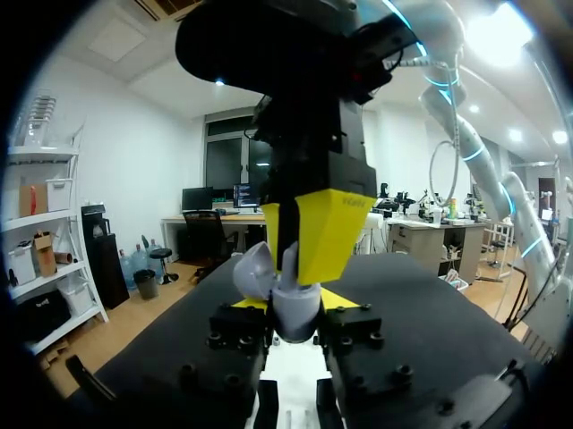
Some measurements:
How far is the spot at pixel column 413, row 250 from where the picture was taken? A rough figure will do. around 127cm
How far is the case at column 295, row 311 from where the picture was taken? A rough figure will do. around 8cm
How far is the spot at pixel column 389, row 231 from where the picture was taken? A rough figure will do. around 167cm
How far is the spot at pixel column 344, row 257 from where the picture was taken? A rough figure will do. around 7cm
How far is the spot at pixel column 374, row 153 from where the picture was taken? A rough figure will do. around 265cm
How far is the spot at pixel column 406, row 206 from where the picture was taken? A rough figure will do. around 163cm
